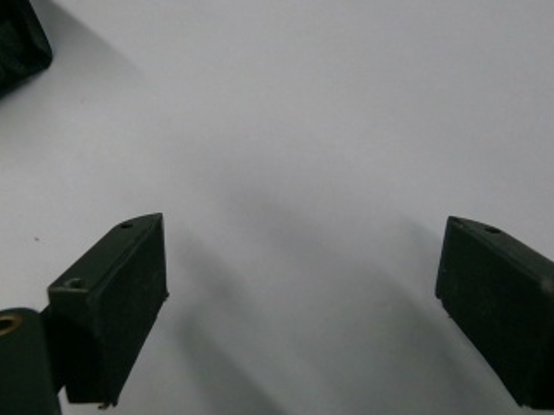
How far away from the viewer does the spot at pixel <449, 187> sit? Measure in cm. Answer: 13.1 cm.
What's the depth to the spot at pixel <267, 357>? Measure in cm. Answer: 10.5 cm.
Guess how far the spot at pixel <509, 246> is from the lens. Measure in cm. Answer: 7.7 cm.
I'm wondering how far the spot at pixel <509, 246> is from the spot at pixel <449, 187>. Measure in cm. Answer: 5.8 cm.
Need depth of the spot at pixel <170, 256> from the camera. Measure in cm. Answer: 11.9 cm.
